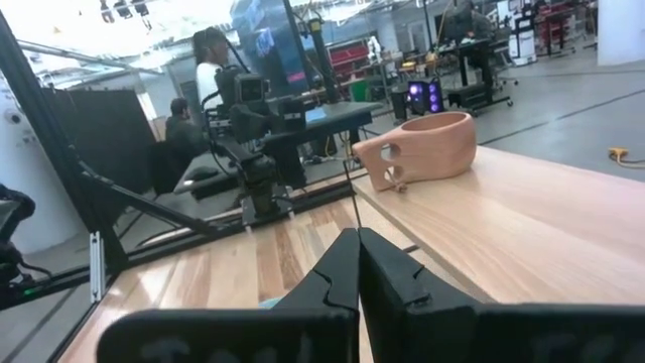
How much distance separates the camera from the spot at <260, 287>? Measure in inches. Depth: 22 in.
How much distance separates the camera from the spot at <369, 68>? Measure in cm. The camera is 458 cm from the spot at <369, 68>.
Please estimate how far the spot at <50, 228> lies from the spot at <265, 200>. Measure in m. About 4.26 m apart.
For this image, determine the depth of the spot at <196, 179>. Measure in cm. It's 115 cm away.
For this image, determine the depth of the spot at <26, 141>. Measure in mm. About 3677 mm from the camera.
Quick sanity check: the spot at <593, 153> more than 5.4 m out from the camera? no
